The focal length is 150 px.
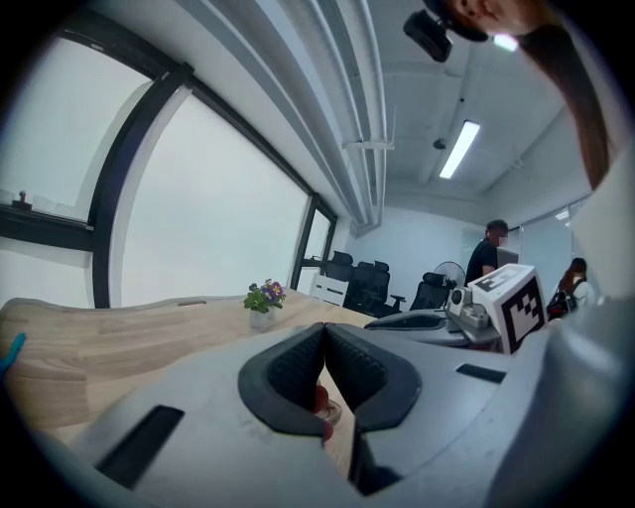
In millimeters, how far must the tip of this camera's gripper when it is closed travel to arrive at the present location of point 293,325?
523

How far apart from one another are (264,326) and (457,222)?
401.4 cm

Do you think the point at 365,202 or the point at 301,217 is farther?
the point at 365,202

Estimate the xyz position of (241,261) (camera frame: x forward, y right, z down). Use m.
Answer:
(1.113, -0.626, 0.075)

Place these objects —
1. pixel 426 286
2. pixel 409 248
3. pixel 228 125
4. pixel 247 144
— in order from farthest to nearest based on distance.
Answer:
pixel 409 248 → pixel 426 286 → pixel 247 144 → pixel 228 125

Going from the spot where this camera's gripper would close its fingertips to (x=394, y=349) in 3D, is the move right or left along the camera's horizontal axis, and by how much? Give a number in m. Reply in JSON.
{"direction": "right", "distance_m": 0.027}

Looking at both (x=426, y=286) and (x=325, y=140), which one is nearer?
(x=325, y=140)

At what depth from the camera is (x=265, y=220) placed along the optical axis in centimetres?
126.0

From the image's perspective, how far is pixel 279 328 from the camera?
512mm

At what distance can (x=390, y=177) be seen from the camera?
3335 millimetres

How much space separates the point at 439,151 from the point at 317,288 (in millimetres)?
3000

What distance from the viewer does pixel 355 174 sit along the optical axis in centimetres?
151.7

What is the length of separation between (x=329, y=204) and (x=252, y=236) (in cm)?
131.9

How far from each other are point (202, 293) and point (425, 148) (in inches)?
144.86

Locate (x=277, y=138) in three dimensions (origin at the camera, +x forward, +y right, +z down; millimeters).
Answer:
(910, -310, -826)

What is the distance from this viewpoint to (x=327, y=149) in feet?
4.106

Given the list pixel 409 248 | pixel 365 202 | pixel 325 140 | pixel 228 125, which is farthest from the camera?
pixel 409 248

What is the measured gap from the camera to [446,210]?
274.3 cm

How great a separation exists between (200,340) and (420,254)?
360.0 centimetres

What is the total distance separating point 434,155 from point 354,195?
1.782m

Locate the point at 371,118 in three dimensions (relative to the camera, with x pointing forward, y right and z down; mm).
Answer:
(771, 343, -892)

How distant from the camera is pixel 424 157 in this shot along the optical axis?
228.8 cm

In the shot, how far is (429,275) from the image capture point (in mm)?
1796

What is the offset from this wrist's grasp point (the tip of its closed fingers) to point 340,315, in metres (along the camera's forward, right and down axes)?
(0.696, 0.110, 0.305)

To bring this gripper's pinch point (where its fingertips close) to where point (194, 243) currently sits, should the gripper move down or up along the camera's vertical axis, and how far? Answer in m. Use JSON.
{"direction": "up", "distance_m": 0.105}

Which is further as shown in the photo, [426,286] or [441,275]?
[426,286]

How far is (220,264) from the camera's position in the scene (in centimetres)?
94.7
